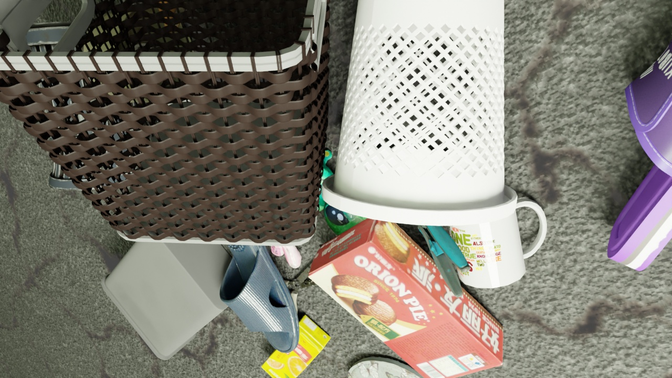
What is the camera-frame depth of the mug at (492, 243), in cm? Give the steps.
Edge pixels: (458, 270), (545, 236)
Actual size across the view ≈ 10.6 cm
Size in the image = sqrt((545 - 458)^2 + (270 - 236)^2) = 93 px
Focal length ≈ 480 px
Distance = focal length * actual size / size in the image = 480 * 10.6 / 93 = 54.7 cm
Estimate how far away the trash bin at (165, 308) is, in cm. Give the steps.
Edge pixels: (134, 329), (224, 247)
Actual size across the view ≈ 21.3 cm
Size in the image = sqrt((224 - 134)^2 + (329 - 247)^2) = 122 px
Distance = focal length * actual size / size in the image = 480 * 21.3 / 122 = 83.8 cm
